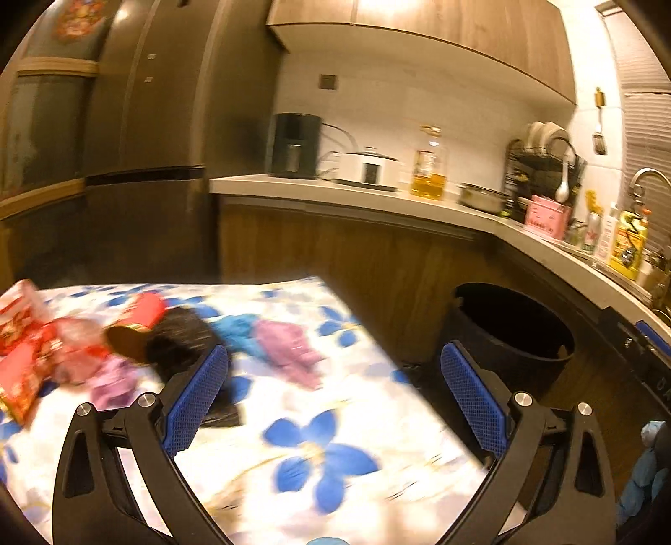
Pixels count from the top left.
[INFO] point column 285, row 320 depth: 38.1cm.
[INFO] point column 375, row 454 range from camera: 18.8cm.
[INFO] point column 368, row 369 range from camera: 30.5cm.
